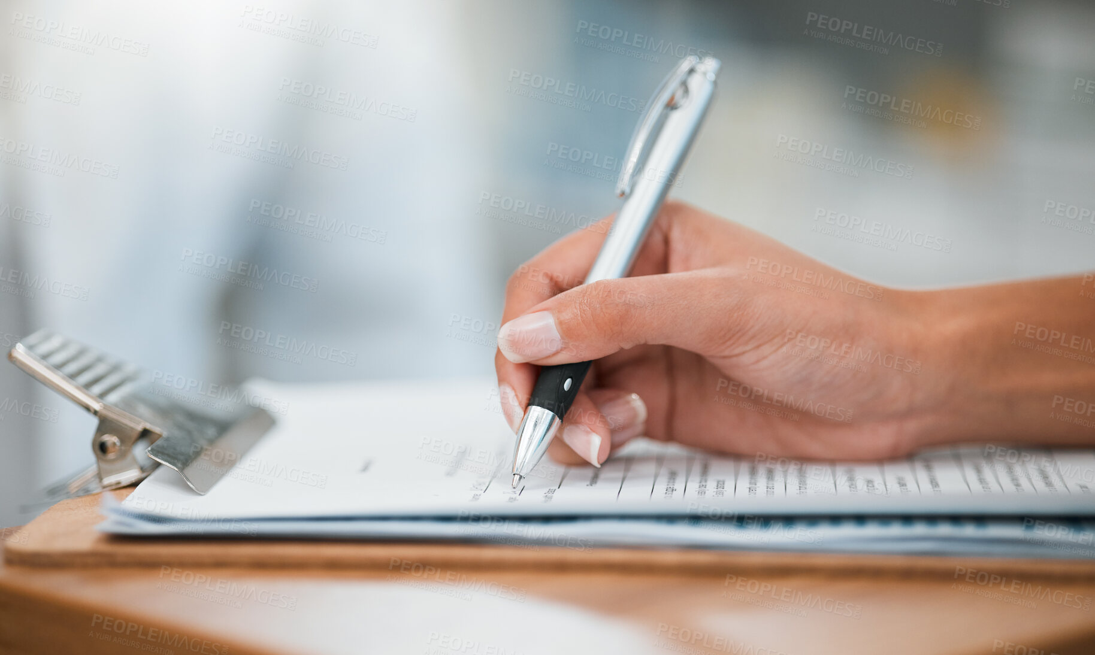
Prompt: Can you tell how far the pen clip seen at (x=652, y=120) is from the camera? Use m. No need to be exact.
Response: 0.29 m.

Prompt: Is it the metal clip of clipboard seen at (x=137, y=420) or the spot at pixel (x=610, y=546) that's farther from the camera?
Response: The metal clip of clipboard seen at (x=137, y=420).

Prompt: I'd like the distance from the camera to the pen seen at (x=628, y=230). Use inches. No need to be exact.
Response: 11 in.

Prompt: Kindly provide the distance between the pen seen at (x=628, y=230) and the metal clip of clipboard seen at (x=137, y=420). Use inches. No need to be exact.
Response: 5 in.

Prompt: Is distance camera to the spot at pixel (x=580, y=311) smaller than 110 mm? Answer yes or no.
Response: No.

